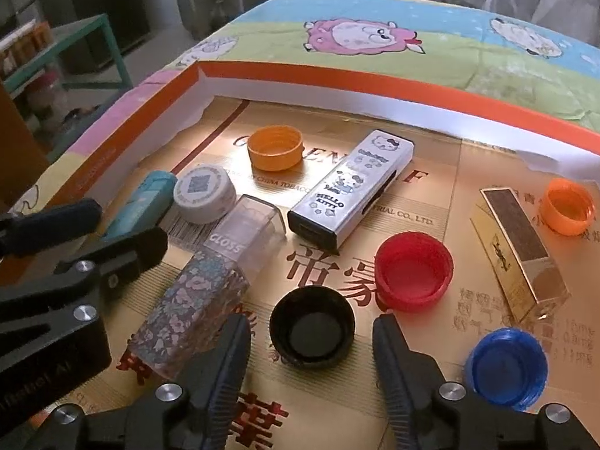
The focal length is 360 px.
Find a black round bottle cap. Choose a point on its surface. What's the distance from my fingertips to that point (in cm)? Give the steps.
Where the fingertips would meet: at (317, 329), depth ≈ 12.9 cm
Black round bottle cap: at (312, 323), depth ≈ 13.1 cm
Ahead = object depth − fingertip depth = 13.1 − 12.9 = 0.2 cm
Right of the fingertips ≈ -0.2 cm
Down from the fingertips ≈ -0.2 cm
Straight-line distance = √(ahead² + right² + down²) = √(0.2² + (-0.2)² + (-0.2)²) = 0.3 cm
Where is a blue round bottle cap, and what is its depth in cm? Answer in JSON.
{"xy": [506, 368], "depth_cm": 10.8}
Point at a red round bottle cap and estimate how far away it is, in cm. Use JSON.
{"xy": [412, 263], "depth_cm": 13.8}
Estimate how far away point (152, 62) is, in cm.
190.0
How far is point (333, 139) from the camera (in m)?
0.205
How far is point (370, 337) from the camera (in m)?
0.129
